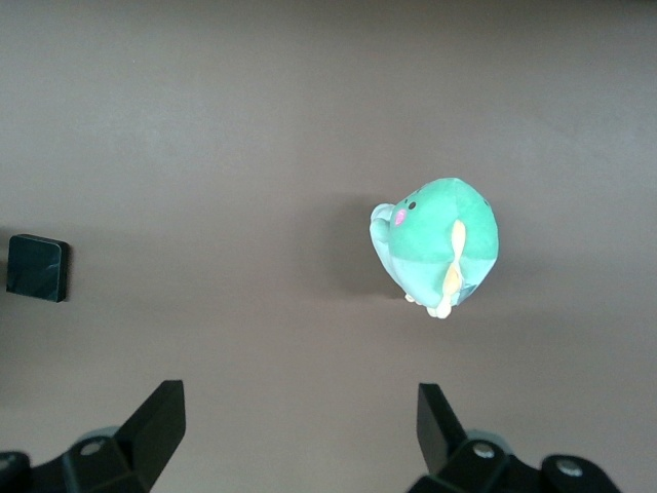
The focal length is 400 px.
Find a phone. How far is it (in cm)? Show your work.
Location: (38, 267)
Edges: (34, 296), (42, 237)
Size in pixels = √((42 - 34)² + (296 - 237)²) = 60 px
True size ≈ 8.4 cm
Depth = focal length · true size / size in pixels = 400 · 8.4 / 60 = 56.0 cm
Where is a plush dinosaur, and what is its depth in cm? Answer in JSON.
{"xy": [439, 241], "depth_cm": 35.0}
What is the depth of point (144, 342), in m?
0.567
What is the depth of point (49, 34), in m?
0.502
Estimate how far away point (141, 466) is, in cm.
11.7
